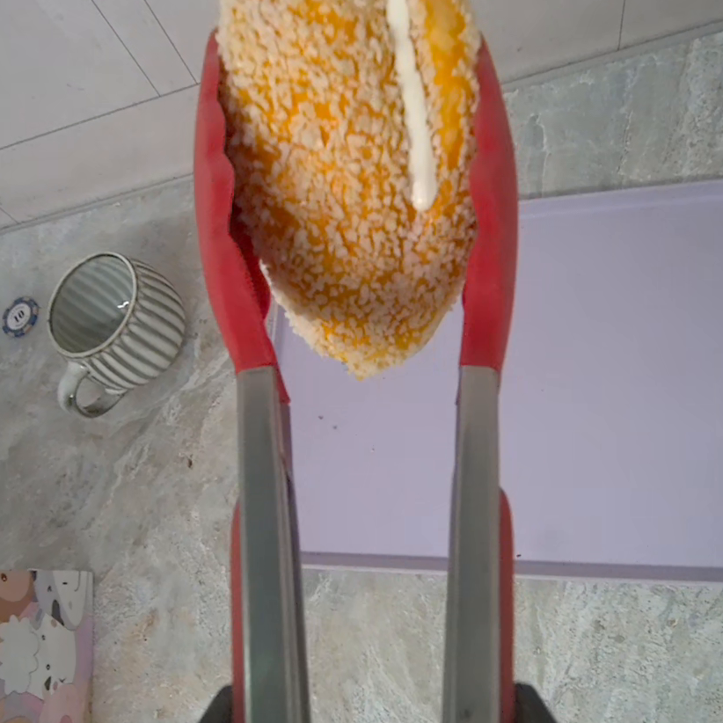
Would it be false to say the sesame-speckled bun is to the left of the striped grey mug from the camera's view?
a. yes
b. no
a. yes
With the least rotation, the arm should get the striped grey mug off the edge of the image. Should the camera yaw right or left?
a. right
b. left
a. right
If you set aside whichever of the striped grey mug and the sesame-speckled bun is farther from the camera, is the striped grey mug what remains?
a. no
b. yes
a. no
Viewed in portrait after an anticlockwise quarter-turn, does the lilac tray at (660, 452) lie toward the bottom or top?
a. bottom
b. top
b. top
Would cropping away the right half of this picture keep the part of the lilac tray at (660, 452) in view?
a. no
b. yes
a. no
